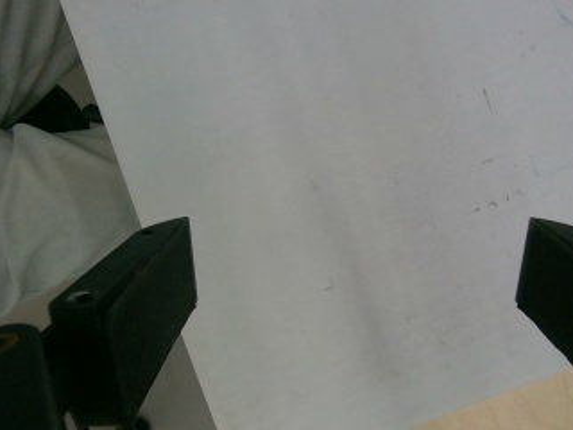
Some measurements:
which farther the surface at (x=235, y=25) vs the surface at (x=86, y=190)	surface at (x=86, y=190)
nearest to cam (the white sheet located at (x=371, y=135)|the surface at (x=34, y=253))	white sheet located at (x=371, y=135)
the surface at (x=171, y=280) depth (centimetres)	8.7
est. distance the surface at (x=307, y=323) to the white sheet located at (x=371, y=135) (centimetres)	12.8
